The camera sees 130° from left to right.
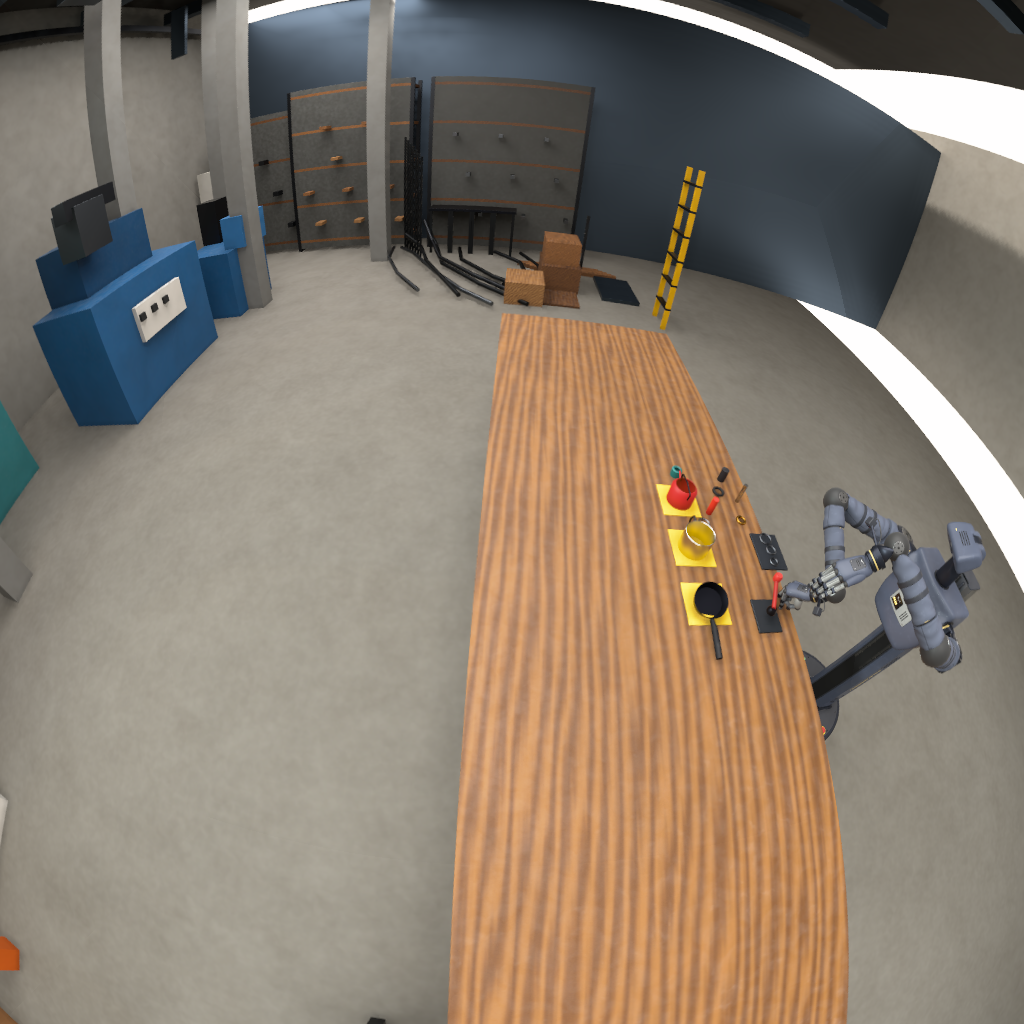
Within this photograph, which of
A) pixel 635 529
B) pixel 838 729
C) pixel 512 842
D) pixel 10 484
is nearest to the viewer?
pixel 512 842

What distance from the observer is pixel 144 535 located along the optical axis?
229.8cm

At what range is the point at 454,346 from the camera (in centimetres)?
402.8

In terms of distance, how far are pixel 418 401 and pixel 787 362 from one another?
4559 mm

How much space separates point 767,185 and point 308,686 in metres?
9.276

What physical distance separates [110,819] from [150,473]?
2460 millimetres

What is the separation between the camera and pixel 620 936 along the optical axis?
0.701 meters

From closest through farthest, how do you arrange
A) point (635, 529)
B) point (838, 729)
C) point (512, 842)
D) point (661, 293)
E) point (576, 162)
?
1. point (512, 842)
2. point (635, 529)
3. point (838, 729)
4. point (661, 293)
5. point (576, 162)

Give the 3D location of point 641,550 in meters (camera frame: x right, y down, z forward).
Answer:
(0.441, 0.131, 1.490)

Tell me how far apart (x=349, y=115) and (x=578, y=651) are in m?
7.672

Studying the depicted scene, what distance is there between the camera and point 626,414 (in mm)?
2021

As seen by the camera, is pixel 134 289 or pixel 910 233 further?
pixel 910 233

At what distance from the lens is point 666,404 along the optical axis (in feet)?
6.958

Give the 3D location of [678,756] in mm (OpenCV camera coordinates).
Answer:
(445, 653, 1026)

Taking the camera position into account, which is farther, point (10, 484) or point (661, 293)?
point (661, 293)

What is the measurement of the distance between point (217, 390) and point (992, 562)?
7.931 meters

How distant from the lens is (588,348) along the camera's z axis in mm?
2438

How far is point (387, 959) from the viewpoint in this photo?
1.091 meters

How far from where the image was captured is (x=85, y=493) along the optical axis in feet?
8.081

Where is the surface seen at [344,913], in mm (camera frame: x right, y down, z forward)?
(-668, 1602, 1203)

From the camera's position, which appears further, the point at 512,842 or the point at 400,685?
the point at 400,685

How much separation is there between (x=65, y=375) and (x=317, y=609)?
358.4 cm

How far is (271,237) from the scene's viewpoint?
611.0 cm
